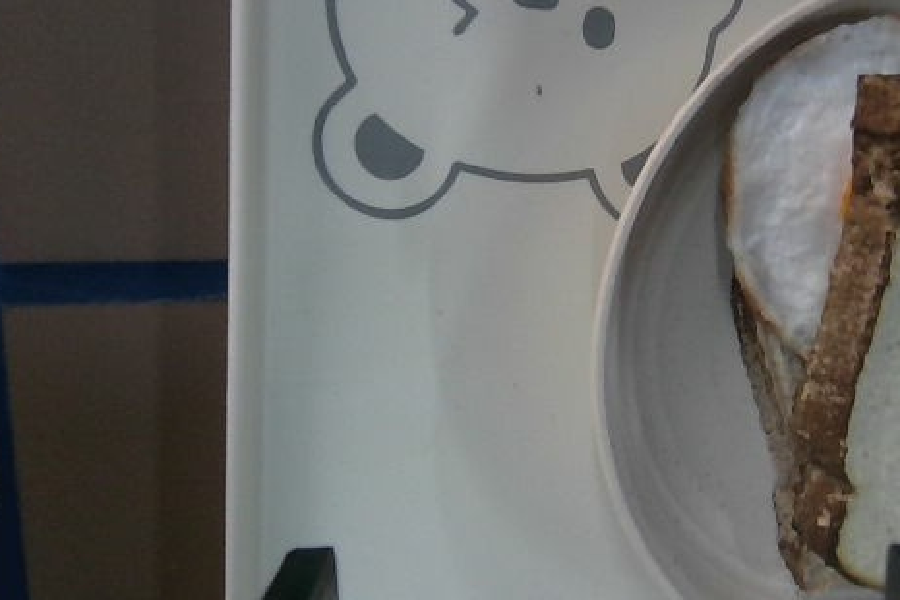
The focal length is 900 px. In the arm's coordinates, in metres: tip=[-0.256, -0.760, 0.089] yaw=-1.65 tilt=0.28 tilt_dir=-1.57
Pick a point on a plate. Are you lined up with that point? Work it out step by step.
Plate: at (686, 457)
Where the gripper would land: (500, 442)
Offset right in the image ≈ 0.053 m
Offset up in the image ≈ -0.010 m
Image right, in the arm's axes = (cos(yaw), sin(yaw)) = (cos(-1.65), sin(-1.65)) = (-0.079, -0.997)
Image up, in the arm's axes = (-sin(yaw), cos(yaw)) = (0.997, -0.079)
Move = offset right · image right + offset up · image up = 0.053 · (-0.079, -0.997) + (-0.010) · (0.997, -0.079) = (-0.014, -0.052) m
Target = tip + move = (-0.256, -0.760) + (-0.014, -0.052) = (-0.270, -0.812) m
Length of the move = √((-0.014)² + (-0.052)²) = 0.054 m
Lined up (within 0.02 m)? 0.054 ≥ 0.02, so no
